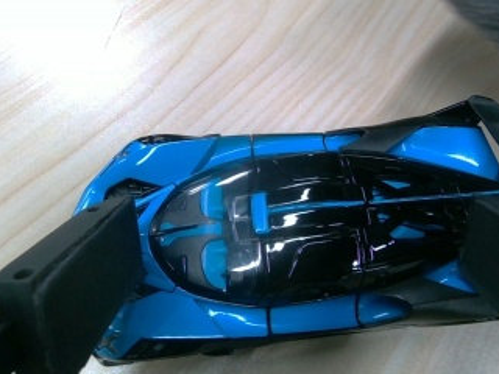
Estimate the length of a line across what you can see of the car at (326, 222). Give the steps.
Physical size ≈ 6.0 cm
Opposite edges: (316, 134), (340, 332)
Size in pixels = √((340 - 316)² + (332 - 134)²) = 199 px
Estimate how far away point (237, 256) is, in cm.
8.8
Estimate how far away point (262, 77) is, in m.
0.15
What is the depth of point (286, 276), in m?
0.09
